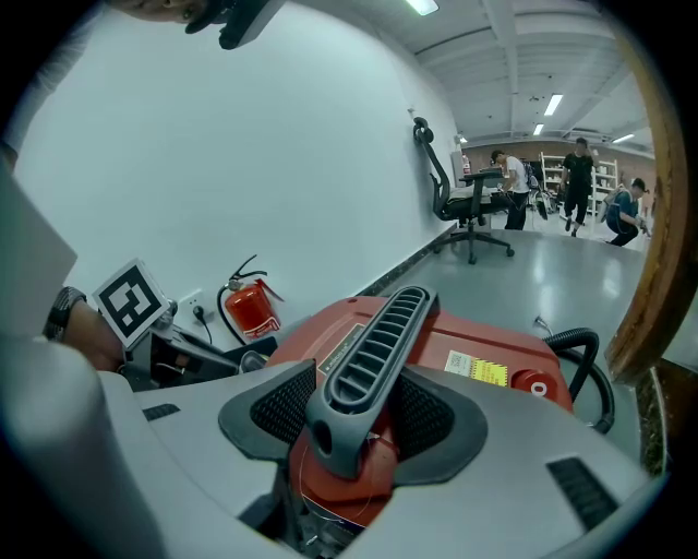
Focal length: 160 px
Less than 3.5 cm from the camera: is that where the handle @ x=372, y=349 is?
Answer:
no
I'm checking: the point at x=245, y=365 further than 30 cm from the camera?
Answer:
no
what is distance of the point at x=466, y=383 to the camera
Answer in cm.
Answer:
5.2 cm
Estimate how far from the lens the point at x=459, y=217 is. Answer in cm.
Answer:
112.0 cm
At what distance from the camera does the point at x=377, y=224 appear? Answer in cm.
Answer:
93.8 cm
